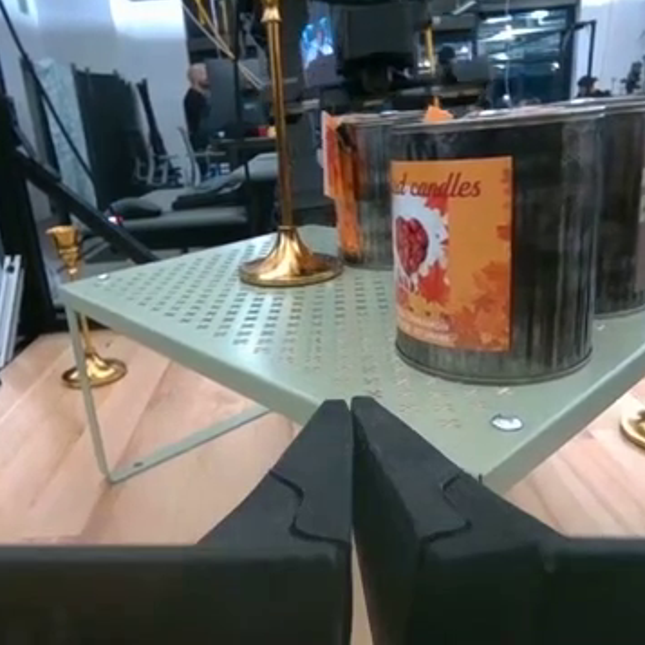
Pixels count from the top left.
Operator: Need to know how long the orange label seen at x=448, y=194 is before moving on.
Robot: 6.3 cm
Operator: From this vantage point, how far off is the orange label seen at x=448, y=194?
Robot: 19.2 cm
